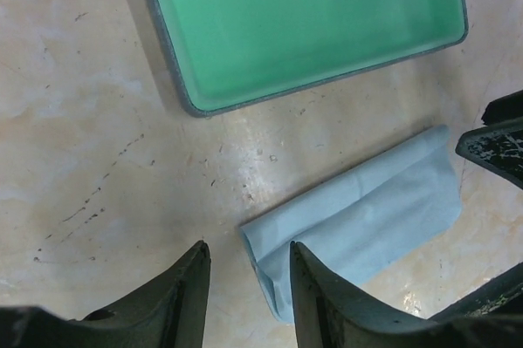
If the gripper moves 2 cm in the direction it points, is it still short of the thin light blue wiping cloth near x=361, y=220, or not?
yes
